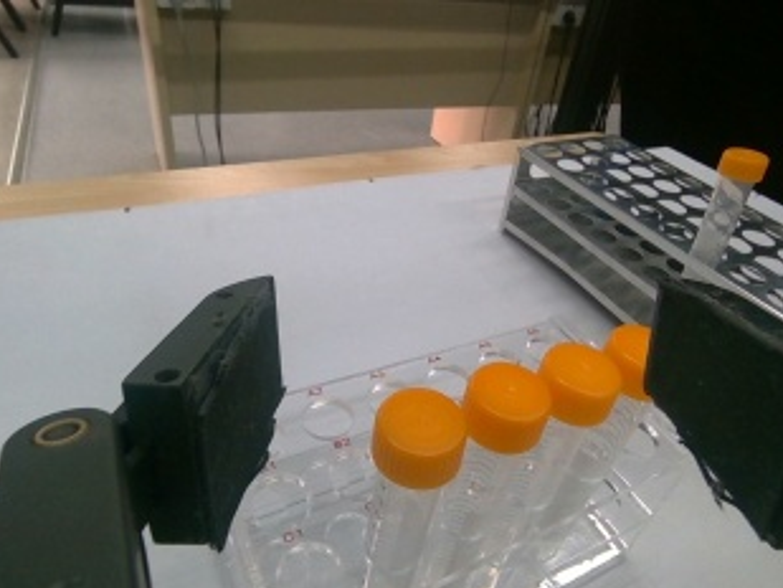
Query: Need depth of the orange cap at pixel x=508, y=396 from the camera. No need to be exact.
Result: The camera is 13 cm from the orange cap at pixel x=508, y=396.
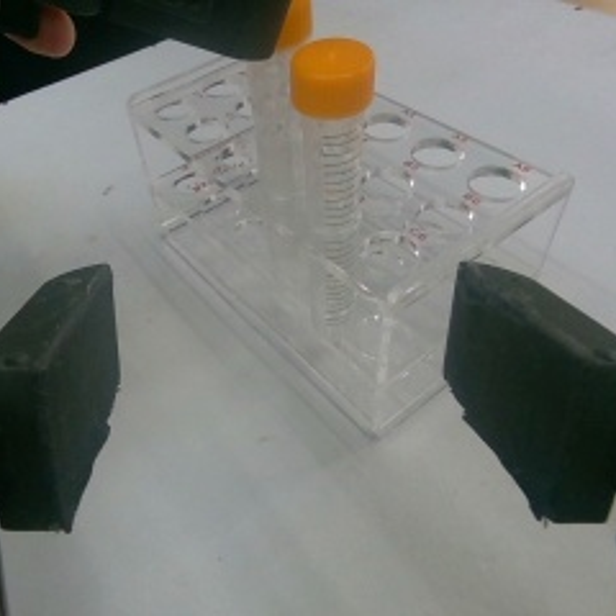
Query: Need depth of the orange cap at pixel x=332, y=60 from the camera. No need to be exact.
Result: The camera is 13 cm from the orange cap at pixel x=332, y=60.
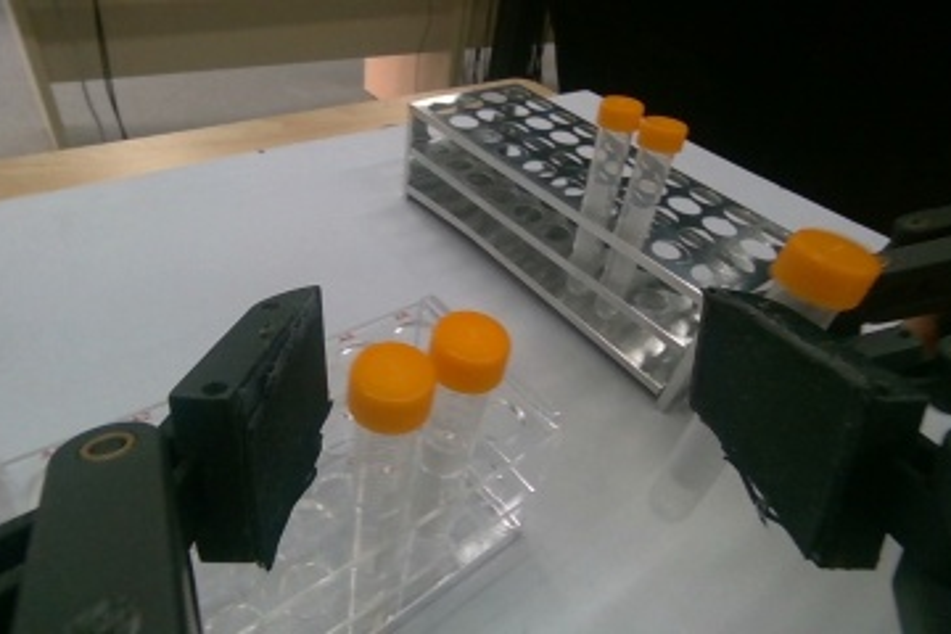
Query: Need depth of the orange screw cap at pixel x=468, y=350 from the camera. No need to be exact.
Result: The camera is 14 cm from the orange screw cap at pixel x=468, y=350.
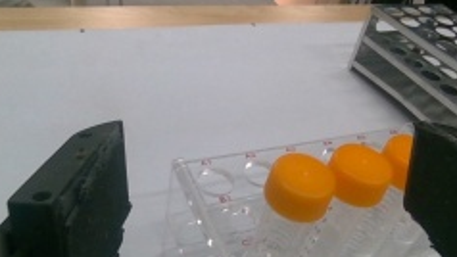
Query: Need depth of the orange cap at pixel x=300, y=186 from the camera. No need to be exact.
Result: The camera is 13 cm from the orange cap at pixel x=300, y=186.
